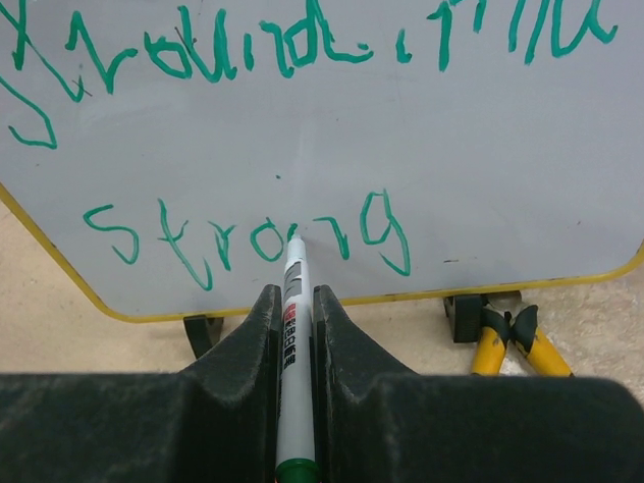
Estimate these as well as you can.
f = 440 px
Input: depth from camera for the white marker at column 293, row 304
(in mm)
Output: 139
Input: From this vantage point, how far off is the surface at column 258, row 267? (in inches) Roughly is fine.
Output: 9
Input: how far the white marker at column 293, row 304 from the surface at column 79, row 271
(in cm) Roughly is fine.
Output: 16
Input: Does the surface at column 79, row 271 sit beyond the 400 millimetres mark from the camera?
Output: No
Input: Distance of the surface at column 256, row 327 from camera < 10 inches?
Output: Yes
